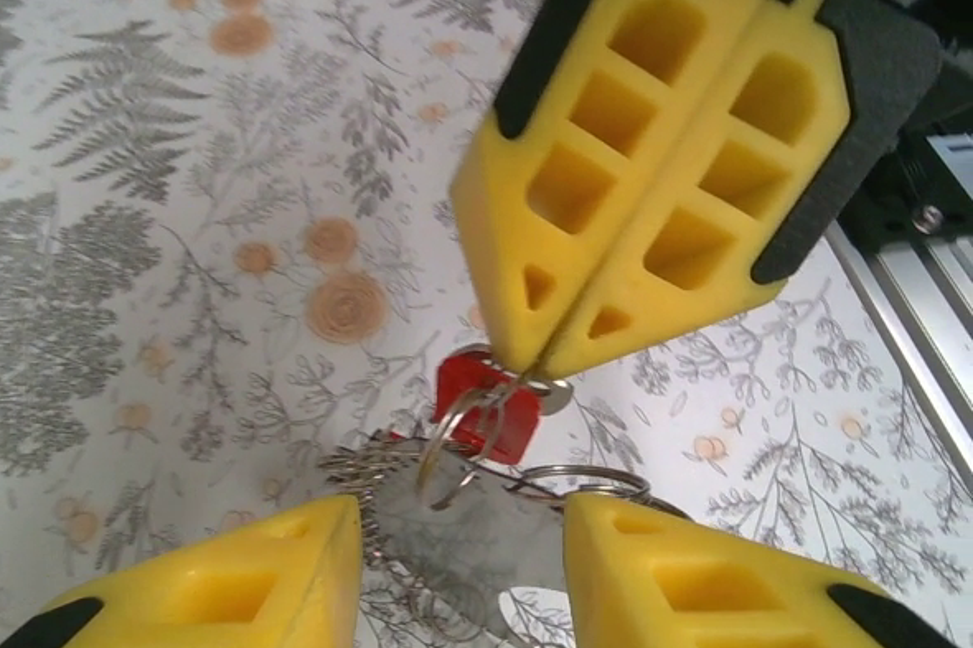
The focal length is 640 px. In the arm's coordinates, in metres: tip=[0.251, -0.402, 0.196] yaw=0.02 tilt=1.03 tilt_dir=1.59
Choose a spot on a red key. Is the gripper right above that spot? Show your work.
Red key: pixel (462, 373)
Spot straight below the gripper: (464, 633)
Offset right in the picture ≈ 0.001 m
Offset up in the picture ≈ 0.033 m
Picture right, in the arm's axes = (cos(yaw), sin(yaw)) = (cos(0.02), sin(0.02)) = (1.000, 0.020)
Picture up, in the arm's axes = (-sin(yaw), cos(yaw)) = (-0.020, 1.000)
Move = offset right · picture right + offset up · picture up = 0.001 · (1.000, 0.020) + 0.033 · (-0.020, 1.000) = (0.000, 0.033) m
Target = tip + move = (0.251, -0.402) + (0.000, 0.033) = (0.251, -0.369) m
Length of the move = √(0.000² + 0.033²) = 0.033 m
Lined up (within 0.02 m)? 0.033 ≥ 0.02, so no
